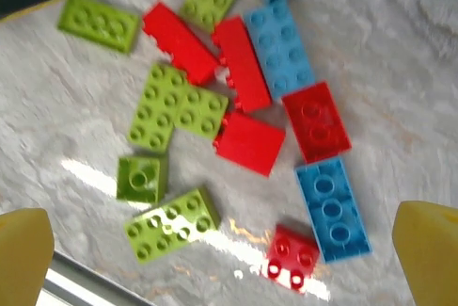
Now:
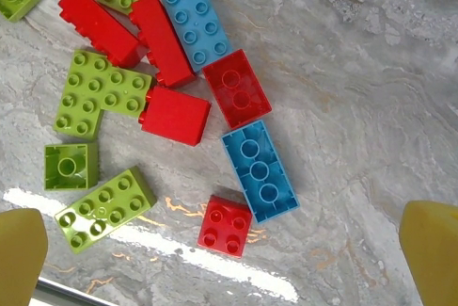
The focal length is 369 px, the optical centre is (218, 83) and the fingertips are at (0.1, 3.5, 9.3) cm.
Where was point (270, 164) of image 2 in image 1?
[344, 203]
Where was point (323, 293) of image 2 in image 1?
out of view
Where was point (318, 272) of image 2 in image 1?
out of view
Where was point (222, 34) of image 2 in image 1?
[305, 62]
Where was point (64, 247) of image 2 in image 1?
[128, 253]
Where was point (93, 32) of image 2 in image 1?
[173, 48]
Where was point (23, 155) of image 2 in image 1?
[96, 160]
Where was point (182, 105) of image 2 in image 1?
[258, 134]
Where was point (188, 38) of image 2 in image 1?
[270, 63]
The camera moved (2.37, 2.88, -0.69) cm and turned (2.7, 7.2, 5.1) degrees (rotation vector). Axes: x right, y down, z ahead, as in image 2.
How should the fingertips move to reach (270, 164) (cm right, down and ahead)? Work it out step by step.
Same point in image 1: (344, 203)
Lens distortion: small
With the camera's turn undone = (344, 203) rotated by (-2.7, -7.2, -5.1) degrees = (306, 208)
Disparity in y = 208 - 164 = 44 px
Pixels from centre = 208 - 83 = 125 px
Depth = (focal length * move down - pixels from centre * move ahead) / disparity = (369 * 2.88 - 125 * (-0.69)) / 44 = (1062.72 - (-86.25)) / 44 = 1148.97 / 44 = 26.1 cm
Right of the camera = (x - centre x) * depth / focal length = (270 - 218) * 26.1 / 369 = 3.7 cm
Down from the camera = (y - centre y) * depth / focal length = (164 - 83) * 26.1 / 369 = 5.7 cm
From the fingertips = (right, down, depth) - fingertips = (3.7, 5.7, 26.1) - (0.1, 3.5, 9.3) = (3.6, 2.2, 16.8) cm
Between the fingers? no
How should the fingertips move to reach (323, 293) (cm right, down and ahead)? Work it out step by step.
Same point in image 1: out of view, so can't triangulate
Depth ≈ 26.0 cm
Right of the camera ≈ 7.5 cm
Down from the camera ≈ 15.0 cm
From the fingertips = (right, down, depth) - fingertips = (7.5, 15.0, 26.0) - (0.1, 3.5, 9.3) = (7.4, 11.5, 16.7) cm
Between the fingers? no
